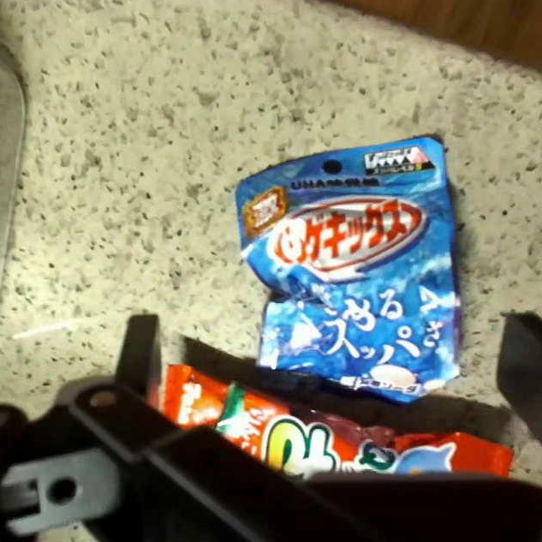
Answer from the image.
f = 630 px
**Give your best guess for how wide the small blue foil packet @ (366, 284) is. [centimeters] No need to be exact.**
7 cm

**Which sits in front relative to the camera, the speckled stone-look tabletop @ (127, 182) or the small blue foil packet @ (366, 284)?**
The small blue foil packet

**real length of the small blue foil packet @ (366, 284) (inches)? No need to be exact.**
4 in

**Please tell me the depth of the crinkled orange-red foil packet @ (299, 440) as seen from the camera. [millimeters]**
252 mm

